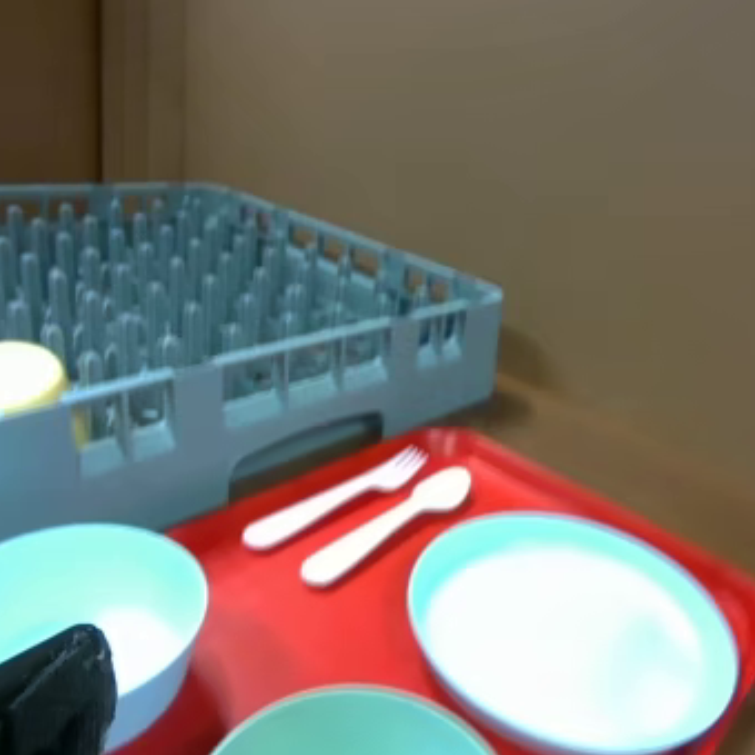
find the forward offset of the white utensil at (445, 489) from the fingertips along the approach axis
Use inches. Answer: 14.6
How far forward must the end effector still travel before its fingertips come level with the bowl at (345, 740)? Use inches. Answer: 5.4
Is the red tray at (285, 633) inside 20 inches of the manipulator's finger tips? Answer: Yes.
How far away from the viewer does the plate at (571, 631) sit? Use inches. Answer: 16.3
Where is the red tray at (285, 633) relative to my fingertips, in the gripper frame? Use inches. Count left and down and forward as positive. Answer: (+3.7, +8.0, +8.8)
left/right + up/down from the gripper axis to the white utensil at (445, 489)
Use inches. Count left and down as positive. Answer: (+0.5, +8.0)
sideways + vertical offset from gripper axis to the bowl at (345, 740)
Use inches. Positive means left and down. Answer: (+1.9, +7.1)
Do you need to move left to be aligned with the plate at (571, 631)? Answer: No.
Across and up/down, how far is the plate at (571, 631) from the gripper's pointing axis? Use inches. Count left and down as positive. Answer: (-2.5, +8.8)
